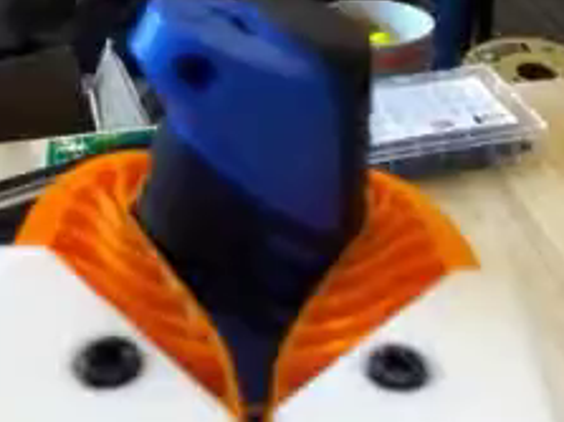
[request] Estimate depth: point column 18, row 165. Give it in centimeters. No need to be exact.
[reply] Somewhere near 83 centimeters.
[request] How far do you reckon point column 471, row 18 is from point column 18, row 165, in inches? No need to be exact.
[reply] Looks like 64 inches.
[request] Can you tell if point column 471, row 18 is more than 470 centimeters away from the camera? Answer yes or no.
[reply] No.
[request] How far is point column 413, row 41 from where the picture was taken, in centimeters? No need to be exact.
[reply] Its depth is about 89 centimeters.
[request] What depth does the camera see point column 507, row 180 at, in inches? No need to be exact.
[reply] Depth: 32 inches.
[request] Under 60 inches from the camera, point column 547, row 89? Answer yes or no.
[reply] Yes.
